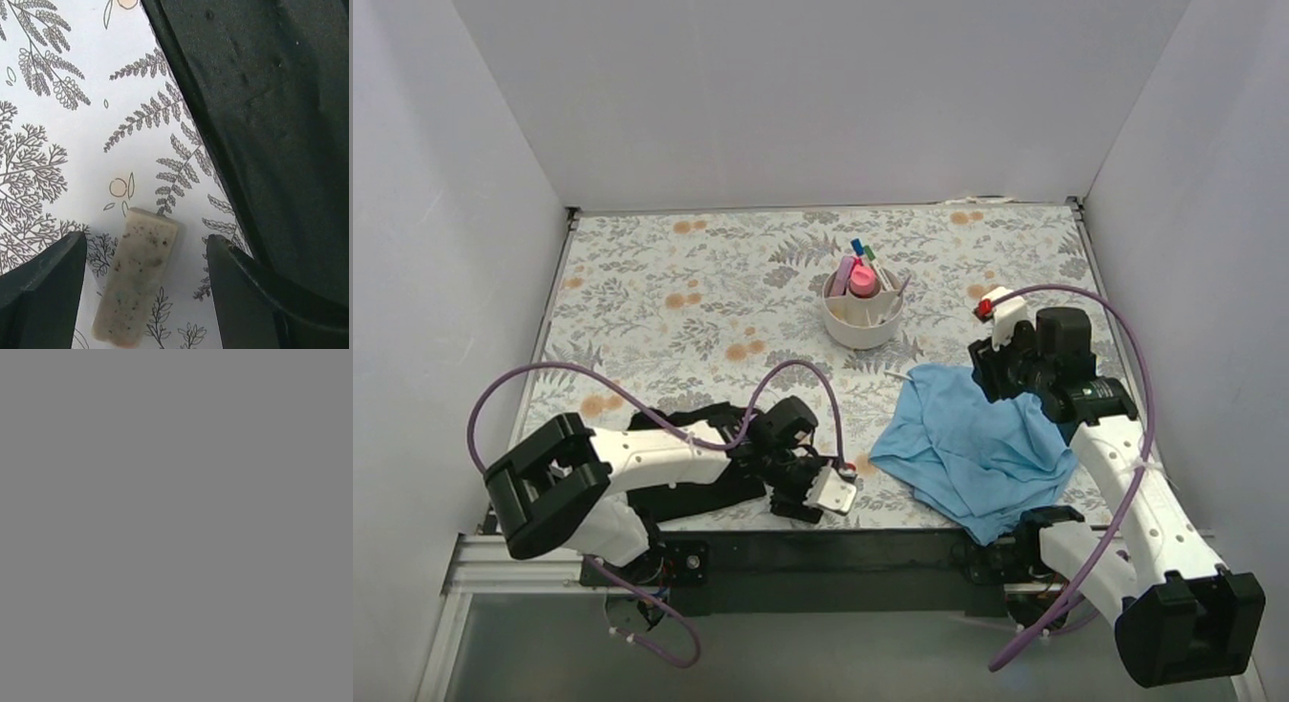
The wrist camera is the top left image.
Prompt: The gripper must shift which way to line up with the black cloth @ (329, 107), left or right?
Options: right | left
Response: right

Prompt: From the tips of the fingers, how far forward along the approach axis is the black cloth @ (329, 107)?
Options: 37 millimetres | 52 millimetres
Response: 37 millimetres

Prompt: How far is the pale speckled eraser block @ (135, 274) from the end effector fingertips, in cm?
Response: 1.3 centimetres

